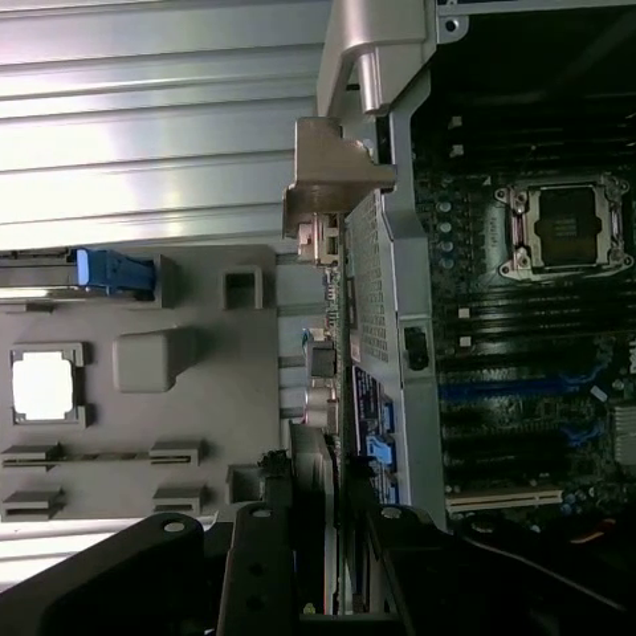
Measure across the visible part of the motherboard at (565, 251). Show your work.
Physical size ≈ 30.4 cm
Endpoints: (562, 102), (572, 515)
Size in pixels = √((572 − 562)² + (515 − 102)²) = 413 px
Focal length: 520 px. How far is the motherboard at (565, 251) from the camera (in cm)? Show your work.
Distance from the camera = focal length × physical size / size in pixels = 520 × 30.4 / 413 = 38.3 cm
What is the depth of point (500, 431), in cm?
38.7
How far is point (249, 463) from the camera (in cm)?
39.7
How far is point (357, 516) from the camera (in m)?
0.119
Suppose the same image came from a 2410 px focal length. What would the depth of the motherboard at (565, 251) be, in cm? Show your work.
Distance from the camera = focal length × physical size / size in pixels = 2410 × 30.4 / 413 = 177.4 cm
